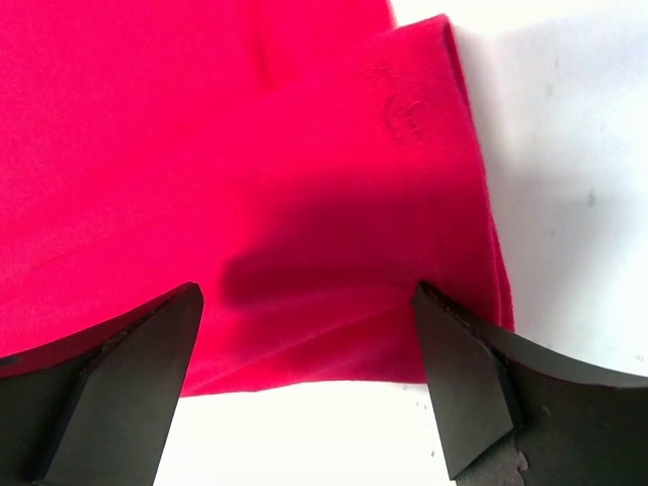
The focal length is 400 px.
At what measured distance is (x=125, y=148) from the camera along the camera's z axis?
5.68 inches

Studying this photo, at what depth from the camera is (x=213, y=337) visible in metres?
0.176

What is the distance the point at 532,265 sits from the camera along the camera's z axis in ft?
0.439

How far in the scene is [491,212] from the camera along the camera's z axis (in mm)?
124

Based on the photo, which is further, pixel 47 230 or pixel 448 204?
pixel 47 230

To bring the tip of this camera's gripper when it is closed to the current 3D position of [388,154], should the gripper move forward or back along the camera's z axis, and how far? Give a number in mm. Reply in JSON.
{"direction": "back", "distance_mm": 26}

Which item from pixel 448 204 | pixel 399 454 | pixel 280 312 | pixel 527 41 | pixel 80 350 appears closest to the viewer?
pixel 80 350

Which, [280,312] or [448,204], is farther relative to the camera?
[280,312]

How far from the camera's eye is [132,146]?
0.471ft

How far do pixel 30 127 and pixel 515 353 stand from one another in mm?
179

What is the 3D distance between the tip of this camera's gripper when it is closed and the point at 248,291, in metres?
0.027

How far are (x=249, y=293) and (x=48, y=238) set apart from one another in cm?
9.0

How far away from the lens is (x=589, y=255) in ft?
0.416

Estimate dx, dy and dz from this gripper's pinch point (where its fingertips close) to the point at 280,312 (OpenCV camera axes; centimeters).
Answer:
(-1.2, 1.0, 1.4)

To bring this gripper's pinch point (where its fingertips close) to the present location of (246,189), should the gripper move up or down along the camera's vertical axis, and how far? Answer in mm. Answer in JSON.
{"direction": "up", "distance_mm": 37}

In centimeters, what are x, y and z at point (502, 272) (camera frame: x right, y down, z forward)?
(6.0, 0.8, 13.4)

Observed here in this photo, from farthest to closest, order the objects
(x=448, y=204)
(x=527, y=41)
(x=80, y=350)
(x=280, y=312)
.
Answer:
(x=280, y=312) → (x=448, y=204) → (x=527, y=41) → (x=80, y=350)

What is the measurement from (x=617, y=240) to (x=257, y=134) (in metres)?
0.119

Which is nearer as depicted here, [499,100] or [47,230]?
[499,100]

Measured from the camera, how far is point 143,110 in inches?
5.41

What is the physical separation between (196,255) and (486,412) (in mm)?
117

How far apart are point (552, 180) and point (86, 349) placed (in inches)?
5.16

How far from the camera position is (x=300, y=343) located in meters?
0.170

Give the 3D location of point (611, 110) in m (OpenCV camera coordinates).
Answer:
(0.078, -0.038, 0.106)

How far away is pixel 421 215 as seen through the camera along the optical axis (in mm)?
128

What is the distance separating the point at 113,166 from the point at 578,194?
0.159m

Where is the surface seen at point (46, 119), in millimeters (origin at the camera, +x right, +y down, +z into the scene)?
(-104, -48, 147)
